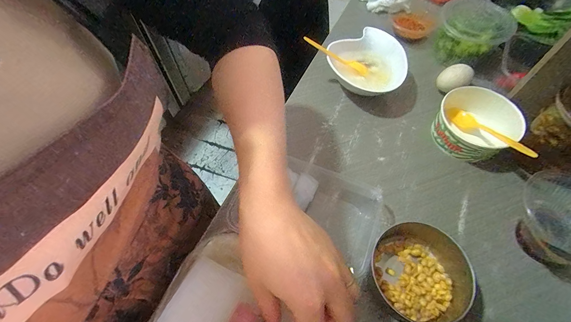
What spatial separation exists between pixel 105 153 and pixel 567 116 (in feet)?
1.535

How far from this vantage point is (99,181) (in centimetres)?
16.3

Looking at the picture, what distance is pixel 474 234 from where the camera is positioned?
350 mm

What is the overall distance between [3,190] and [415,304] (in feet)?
1.151

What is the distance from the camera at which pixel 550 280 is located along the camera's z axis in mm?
319

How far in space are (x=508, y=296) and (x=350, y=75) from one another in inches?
13.75

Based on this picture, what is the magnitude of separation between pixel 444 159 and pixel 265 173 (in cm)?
29.7

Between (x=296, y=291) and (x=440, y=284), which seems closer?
(x=296, y=291)

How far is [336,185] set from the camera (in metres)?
0.381

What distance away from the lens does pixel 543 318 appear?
301 mm

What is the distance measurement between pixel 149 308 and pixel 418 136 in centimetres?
43.4

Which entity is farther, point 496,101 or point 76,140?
point 496,101

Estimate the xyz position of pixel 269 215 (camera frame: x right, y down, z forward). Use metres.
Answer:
(-0.012, 0.041, 0.215)

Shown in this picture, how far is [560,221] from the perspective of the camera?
12.50 inches

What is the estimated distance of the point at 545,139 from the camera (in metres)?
0.357

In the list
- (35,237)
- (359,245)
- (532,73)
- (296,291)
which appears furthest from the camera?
(532,73)

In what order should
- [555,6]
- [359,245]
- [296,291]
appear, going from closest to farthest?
[296,291]
[359,245]
[555,6]

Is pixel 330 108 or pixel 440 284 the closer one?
pixel 440 284

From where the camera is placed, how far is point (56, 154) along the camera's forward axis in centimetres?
13.8

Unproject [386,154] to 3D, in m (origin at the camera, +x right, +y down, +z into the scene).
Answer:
(0.146, -0.009, 0.407)

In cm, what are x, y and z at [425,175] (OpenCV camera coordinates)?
(19.5, 2.0, 39.0)

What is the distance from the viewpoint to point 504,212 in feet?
1.173

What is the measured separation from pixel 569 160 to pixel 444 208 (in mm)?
150
